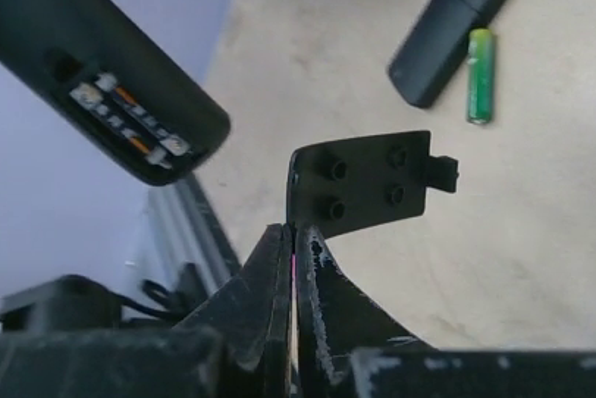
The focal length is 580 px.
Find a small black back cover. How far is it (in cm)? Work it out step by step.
Pixel: (366, 181)
Edges: (364, 138), (376, 225)
Apparent size = sqrt((376 - 364)^2 + (225 - 138)^2) = 88 px
Physical size ≈ 2.5 cm
Depth = focal length * physical size / apparent size = 580 * 2.5 / 88 = 16.5 cm
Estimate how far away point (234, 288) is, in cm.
10.0
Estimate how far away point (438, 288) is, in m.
0.264
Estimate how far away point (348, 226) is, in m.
0.158
